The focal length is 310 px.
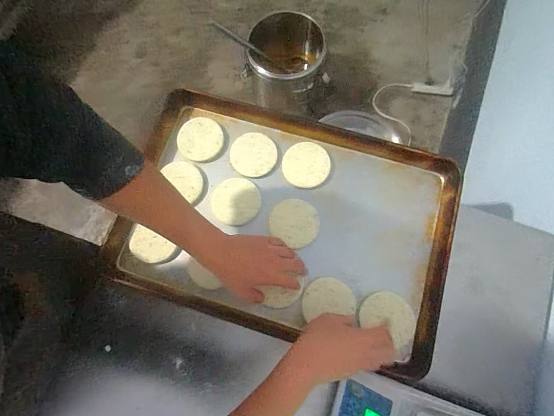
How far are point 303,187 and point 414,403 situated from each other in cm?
40.2

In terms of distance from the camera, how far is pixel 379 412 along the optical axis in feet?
1.53

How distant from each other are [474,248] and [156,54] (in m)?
0.71

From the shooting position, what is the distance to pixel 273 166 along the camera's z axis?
647 mm

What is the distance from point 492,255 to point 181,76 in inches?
27.71

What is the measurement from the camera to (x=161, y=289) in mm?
593

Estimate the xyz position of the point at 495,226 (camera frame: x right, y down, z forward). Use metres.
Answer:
(0.434, 0.037, 0.610)

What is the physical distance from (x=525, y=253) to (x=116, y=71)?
0.84m

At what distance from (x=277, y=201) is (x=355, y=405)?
37.6 centimetres

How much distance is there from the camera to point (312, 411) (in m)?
0.52

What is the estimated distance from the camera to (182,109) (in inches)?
25.47

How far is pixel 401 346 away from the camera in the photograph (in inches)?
21.21

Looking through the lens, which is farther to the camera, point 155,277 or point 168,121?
point 168,121

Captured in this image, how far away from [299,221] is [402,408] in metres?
0.34

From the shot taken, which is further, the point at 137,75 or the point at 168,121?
the point at 168,121

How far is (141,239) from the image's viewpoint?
23.52 inches

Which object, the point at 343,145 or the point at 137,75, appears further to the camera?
the point at 343,145

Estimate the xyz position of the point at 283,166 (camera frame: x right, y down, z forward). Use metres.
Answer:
(0.013, -0.088, 0.644)

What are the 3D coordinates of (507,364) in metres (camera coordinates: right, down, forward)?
(0.434, 0.295, 0.580)

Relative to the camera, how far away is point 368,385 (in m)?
0.49

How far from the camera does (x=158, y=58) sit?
53.8 cm
